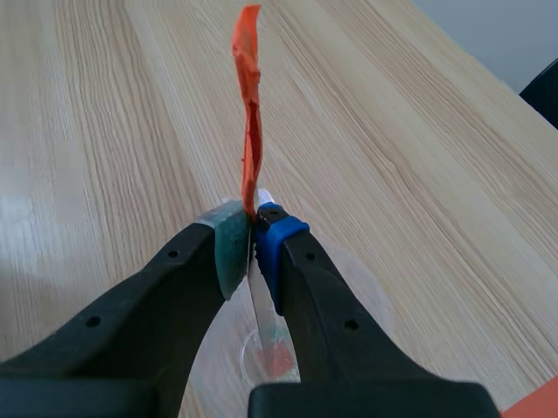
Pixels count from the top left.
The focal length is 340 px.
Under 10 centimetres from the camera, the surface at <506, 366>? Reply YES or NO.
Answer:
NO
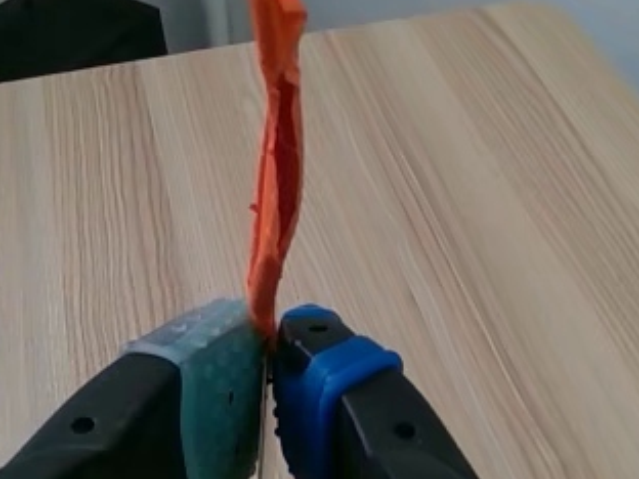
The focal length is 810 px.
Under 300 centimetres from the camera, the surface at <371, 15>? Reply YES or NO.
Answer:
YES
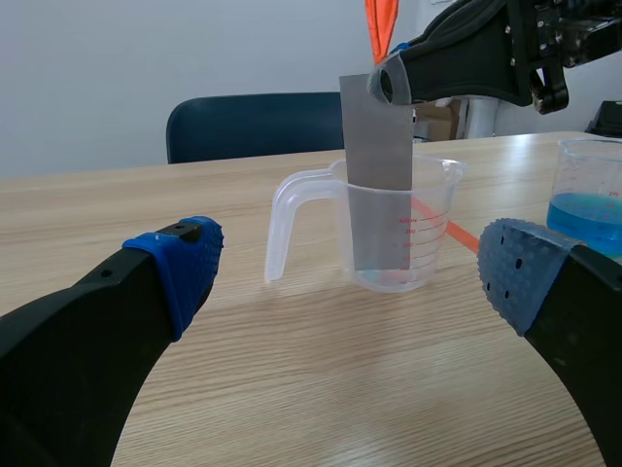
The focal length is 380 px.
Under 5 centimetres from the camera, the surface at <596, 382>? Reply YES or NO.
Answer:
NO
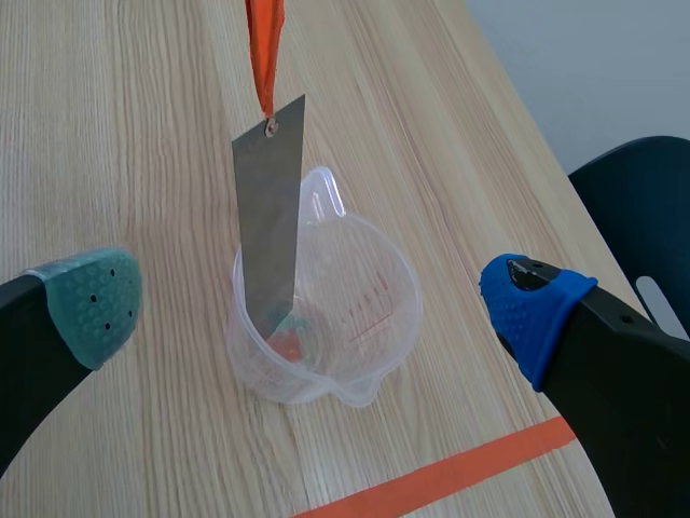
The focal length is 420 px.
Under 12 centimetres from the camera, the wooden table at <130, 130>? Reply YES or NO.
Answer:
NO
